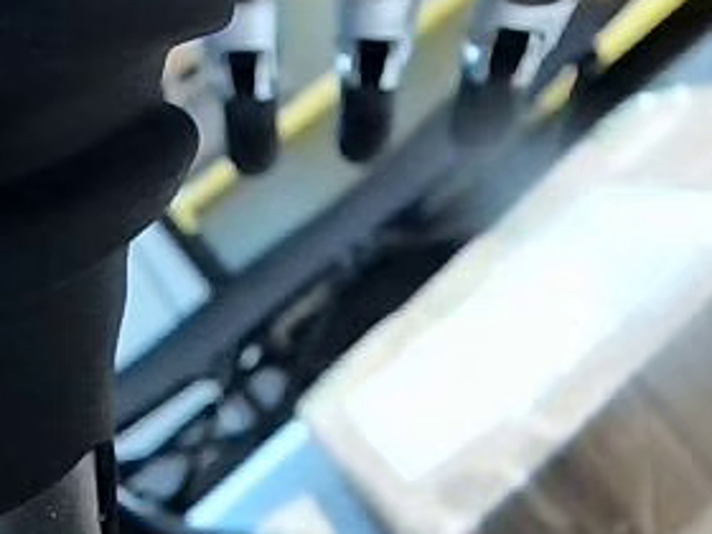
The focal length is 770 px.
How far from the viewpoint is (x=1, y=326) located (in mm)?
59

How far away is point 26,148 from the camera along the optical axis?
5.5 cm

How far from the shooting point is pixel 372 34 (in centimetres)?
14.4

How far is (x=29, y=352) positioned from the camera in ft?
0.204

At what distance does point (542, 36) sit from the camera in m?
0.135

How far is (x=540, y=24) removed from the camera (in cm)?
13.2

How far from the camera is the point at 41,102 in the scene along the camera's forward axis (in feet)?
0.173

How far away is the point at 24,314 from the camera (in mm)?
60

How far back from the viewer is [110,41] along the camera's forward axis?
0.054 m
